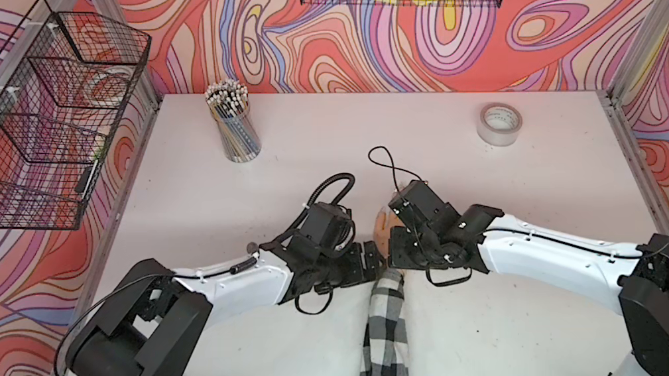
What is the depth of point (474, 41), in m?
1.164
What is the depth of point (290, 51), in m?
1.166
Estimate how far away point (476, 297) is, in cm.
90.6
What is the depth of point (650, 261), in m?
0.501
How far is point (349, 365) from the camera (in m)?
0.824
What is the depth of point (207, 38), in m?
1.141
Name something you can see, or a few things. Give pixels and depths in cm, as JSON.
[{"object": "clear tape roll", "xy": [499, 124], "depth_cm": 116.2}]
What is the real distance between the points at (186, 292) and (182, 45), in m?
0.792
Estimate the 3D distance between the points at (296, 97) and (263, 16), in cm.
23.7
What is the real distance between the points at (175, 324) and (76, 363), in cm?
10.1
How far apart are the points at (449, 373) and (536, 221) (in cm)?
36.8
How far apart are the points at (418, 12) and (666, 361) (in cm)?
82.7
